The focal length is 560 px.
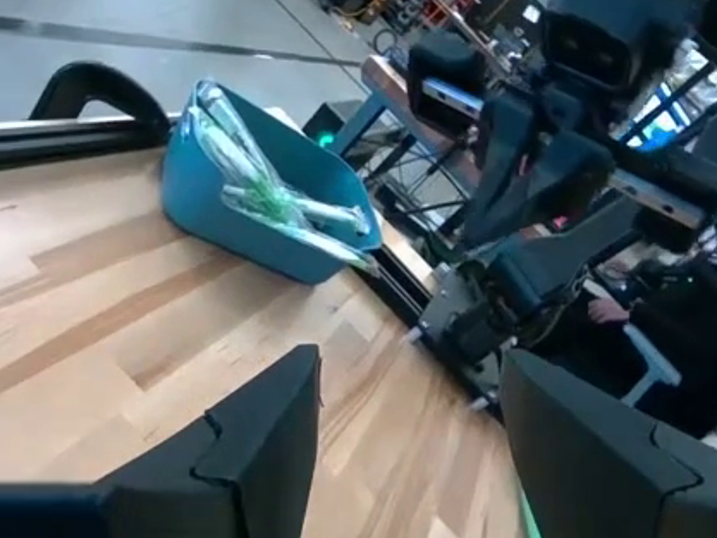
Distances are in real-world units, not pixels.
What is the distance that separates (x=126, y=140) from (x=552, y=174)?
366 millimetres

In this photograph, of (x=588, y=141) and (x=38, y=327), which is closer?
(x=588, y=141)

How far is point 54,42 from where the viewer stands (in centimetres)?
214.0

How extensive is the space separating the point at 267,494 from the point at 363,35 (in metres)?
5.90

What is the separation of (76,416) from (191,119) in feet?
0.83

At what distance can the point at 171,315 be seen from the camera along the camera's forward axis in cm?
40.0

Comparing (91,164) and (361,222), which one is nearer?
(91,164)

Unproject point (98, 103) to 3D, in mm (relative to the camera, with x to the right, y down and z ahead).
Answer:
(-229, -145, 491)

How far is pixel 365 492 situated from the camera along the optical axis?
415 mm

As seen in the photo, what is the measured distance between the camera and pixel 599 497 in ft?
0.22

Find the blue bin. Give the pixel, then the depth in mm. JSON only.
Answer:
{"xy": [270, 181], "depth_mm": 521}

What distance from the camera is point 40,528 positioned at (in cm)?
3.4

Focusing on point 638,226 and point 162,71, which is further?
point 162,71

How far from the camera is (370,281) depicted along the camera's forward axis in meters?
0.64

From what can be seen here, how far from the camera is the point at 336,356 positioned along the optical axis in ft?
1.66

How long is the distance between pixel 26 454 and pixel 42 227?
0.16 m

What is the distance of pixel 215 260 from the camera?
1.571ft

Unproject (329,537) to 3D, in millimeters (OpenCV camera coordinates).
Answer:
(-20, 178, 364)
